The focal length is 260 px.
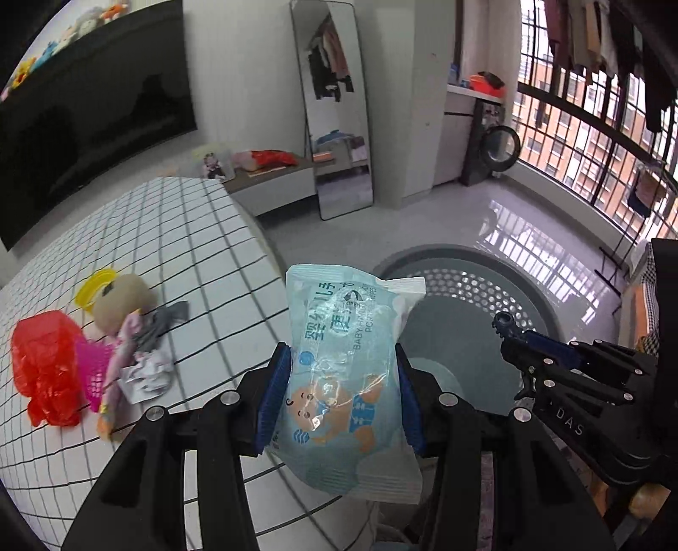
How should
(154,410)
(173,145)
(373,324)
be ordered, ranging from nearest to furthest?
(154,410) → (373,324) → (173,145)

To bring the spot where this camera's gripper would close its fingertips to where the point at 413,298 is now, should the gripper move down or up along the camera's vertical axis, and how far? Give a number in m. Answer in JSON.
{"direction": "up", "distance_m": 0.028}

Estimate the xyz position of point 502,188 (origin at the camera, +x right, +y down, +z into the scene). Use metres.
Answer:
(1.649, -0.961, 2.126)

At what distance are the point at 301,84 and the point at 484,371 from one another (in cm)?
149.4

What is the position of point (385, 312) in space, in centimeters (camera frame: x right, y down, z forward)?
(2.1, 1.3, 11.5)

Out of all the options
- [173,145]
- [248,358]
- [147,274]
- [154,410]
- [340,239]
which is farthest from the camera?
[340,239]

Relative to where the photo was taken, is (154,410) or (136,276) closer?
(154,410)

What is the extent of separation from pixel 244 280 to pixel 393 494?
229 mm

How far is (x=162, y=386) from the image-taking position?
6.69 inches

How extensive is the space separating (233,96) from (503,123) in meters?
2.349

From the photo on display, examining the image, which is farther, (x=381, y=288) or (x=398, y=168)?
(x=398, y=168)

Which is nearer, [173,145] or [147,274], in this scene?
[147,274]

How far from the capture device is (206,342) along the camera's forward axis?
0.203 metres

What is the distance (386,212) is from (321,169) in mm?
528

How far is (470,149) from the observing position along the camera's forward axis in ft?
5.912

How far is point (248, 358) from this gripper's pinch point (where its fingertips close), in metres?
0.100

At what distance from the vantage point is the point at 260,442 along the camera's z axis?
6.5 cm

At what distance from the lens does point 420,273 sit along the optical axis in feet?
1.117

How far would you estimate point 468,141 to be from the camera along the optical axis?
176.1 centimetres

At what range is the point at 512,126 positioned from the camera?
6.137ft

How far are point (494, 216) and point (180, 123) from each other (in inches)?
85.87

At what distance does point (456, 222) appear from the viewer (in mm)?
1638

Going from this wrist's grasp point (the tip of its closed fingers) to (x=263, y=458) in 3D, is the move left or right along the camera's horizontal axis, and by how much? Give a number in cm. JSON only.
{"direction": "left", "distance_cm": 5.1}

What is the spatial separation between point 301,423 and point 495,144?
102.83 inches

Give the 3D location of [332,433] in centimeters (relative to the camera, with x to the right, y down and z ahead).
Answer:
(-0.3, 5.7, 8.8)

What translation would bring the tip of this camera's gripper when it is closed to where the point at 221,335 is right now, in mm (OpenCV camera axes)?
(-103, 11, 78)

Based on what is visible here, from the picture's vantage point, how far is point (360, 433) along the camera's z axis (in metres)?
0.088
